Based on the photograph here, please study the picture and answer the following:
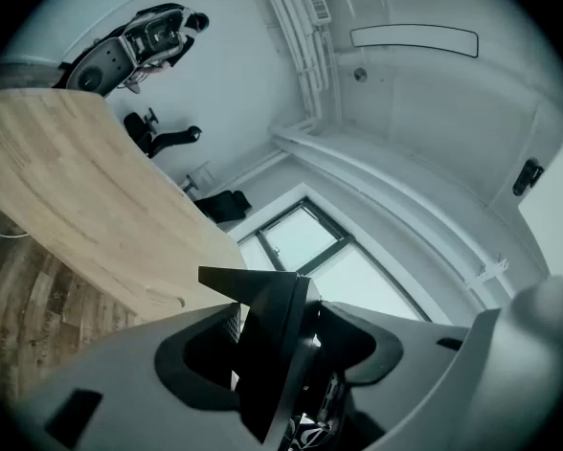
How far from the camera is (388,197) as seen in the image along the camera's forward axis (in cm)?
111.7

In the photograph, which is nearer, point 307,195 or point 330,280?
point 330,280

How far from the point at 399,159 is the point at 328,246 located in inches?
60.78

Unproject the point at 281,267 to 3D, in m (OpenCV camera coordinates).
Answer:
(0.008, 0.521, 1.745)

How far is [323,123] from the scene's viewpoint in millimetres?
2482

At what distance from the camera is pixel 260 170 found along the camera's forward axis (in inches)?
91.18

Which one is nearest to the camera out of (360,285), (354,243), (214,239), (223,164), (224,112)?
(214,239)

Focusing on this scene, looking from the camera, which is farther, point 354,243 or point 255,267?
point 255,267

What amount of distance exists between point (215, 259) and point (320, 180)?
174.0cm

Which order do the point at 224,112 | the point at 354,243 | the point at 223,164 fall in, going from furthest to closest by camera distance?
the point at 223,164, the point at 224,112, the point at 354,243

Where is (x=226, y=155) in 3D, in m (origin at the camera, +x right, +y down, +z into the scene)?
(-0.947, -1.226, 2.302)

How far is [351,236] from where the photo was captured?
1617mm

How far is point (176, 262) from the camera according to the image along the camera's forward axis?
1.406 feet

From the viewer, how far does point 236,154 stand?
238.9 centimetres

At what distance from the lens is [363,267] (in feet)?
4.815

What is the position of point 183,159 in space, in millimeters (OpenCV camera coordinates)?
(-1556, -1076, 1947)

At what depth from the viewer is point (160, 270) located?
1.111 feet

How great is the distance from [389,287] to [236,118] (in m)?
3.099

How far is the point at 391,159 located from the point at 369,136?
0.726 metres

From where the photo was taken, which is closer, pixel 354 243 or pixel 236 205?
pixel 354 243

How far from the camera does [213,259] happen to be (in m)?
0.710

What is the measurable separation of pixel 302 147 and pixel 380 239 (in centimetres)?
162.7

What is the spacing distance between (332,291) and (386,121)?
253.6cm
